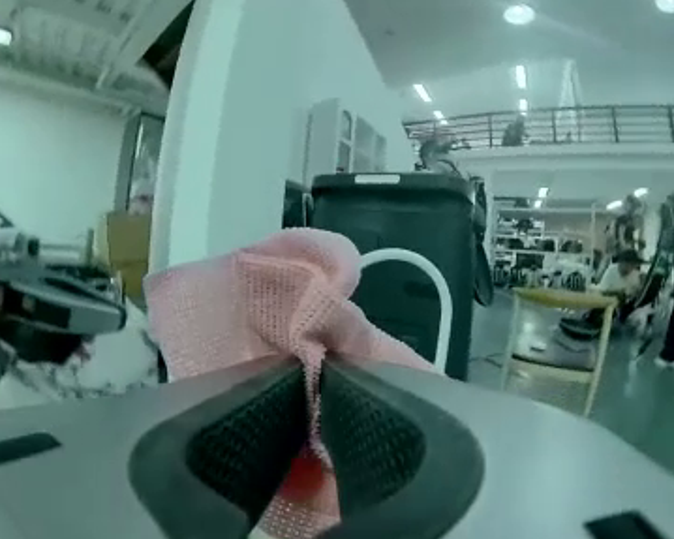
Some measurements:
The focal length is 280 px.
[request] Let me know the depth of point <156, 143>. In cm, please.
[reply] about 191.5 cm
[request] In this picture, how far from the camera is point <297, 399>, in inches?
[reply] about 4.2 in
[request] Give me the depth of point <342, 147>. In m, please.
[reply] about 2.139 m
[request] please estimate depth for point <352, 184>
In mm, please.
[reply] about 804 mm
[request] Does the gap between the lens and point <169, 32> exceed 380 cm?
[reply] no
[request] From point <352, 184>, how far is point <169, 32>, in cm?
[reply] about 244.1 cm
